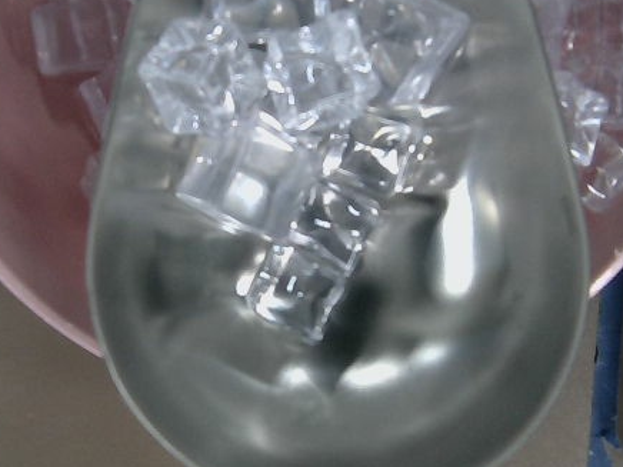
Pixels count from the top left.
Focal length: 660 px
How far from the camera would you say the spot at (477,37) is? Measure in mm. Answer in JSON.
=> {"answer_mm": 149}
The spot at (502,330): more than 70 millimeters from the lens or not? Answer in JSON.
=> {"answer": true}
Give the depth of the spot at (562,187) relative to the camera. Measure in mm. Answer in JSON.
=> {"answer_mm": 149}
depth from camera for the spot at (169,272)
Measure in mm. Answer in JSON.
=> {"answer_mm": 144}
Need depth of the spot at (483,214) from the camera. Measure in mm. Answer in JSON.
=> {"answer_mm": 152}
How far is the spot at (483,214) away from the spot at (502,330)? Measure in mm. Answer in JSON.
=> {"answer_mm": 26}
